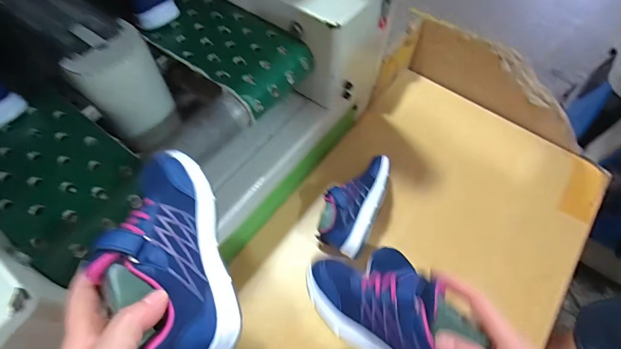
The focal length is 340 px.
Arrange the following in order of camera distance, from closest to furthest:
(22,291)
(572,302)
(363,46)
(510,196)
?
(22,291), (363,46), (510,196), (572,302)

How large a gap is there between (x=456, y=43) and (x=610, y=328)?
0.70m

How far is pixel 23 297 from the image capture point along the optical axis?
0.27m

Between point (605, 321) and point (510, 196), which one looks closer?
point (510, 196)

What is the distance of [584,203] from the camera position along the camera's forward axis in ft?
2.07

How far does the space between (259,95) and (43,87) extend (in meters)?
0.27

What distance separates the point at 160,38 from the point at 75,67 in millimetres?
138

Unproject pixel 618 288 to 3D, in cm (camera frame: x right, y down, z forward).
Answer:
(107.3, 39.8, 117.7)

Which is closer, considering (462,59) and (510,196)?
(510,196)

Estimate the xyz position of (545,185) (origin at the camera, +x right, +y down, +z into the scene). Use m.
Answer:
(0.429, 0.021, 0.618)

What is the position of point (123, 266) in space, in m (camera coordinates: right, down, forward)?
(-0.141, 0.069, 0.255)

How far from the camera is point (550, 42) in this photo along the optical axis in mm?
1854

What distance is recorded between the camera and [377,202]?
1.827 ft

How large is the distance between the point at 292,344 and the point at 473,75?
0.62m

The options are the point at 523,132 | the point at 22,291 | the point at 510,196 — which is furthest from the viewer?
the point at 523,132

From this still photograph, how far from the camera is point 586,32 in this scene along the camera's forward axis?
1.75 meters

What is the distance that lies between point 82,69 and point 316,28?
0.29m

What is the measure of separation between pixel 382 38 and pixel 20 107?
0.54 m

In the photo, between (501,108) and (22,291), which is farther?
(501,108)

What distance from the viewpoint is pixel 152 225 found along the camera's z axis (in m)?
0.28

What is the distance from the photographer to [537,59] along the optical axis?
1922 mm

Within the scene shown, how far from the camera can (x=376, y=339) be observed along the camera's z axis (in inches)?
12.86

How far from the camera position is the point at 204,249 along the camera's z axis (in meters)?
0.29
